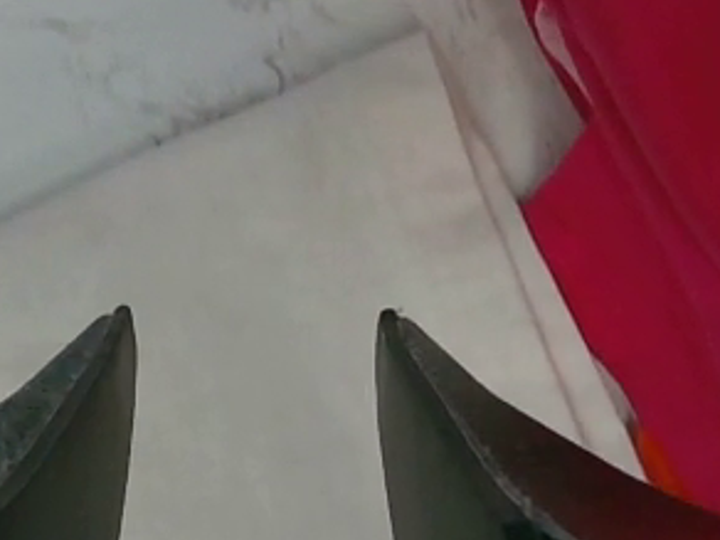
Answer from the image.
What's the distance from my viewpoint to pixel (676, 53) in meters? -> 0.176 m
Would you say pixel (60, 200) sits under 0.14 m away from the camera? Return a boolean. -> false
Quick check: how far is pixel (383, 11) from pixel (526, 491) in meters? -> 0.182 m
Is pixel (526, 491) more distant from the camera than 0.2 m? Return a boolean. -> false
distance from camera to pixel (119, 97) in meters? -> 0.249 m
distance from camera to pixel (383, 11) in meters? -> 0.246 m
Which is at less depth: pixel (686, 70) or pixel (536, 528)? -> pixel (536, 528)
